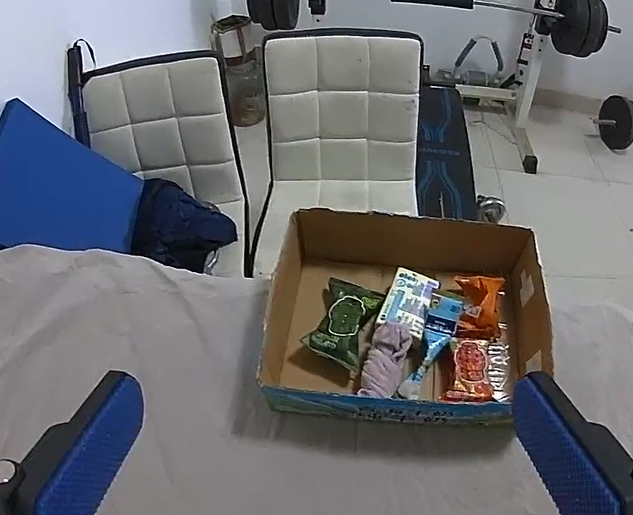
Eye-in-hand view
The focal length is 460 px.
I need to know which of the blue mat at 43,181 and the orange packet at 481,302 is farther from the camera. -> The blue mat
The blue mat at 43,181 to the red packet at 472,369, how far? A rough figure will do. -> ~85 centimeters
Tell me how far into the scene the green packet at 339,329 sits, measured from the camera. A rough figure will do. -> ~60 centimeters
